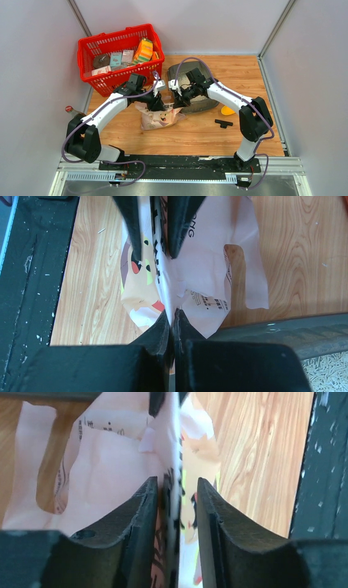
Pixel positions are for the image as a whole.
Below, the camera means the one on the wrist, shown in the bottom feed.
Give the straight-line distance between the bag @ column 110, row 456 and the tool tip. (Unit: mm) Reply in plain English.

The straight-line distance between the gripper tips and the bag @ column 110, row 456 is 52 mm.

